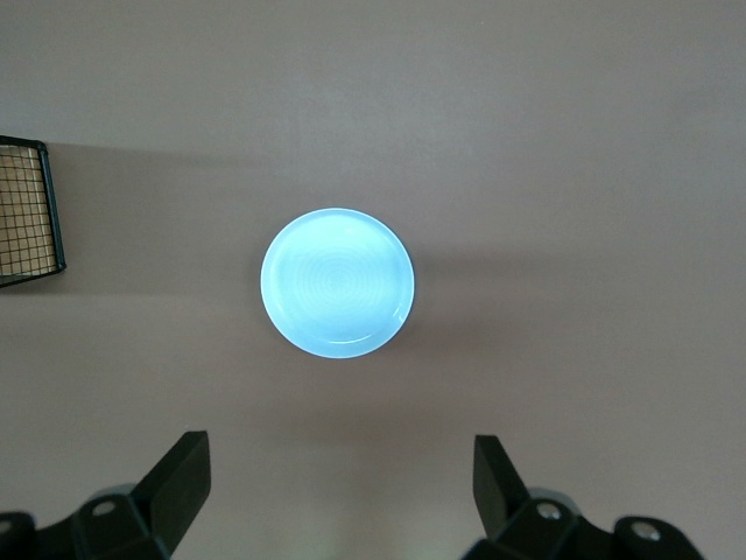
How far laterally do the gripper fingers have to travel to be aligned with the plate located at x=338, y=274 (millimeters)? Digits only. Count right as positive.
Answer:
-31
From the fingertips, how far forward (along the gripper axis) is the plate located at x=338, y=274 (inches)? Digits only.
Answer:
15.4
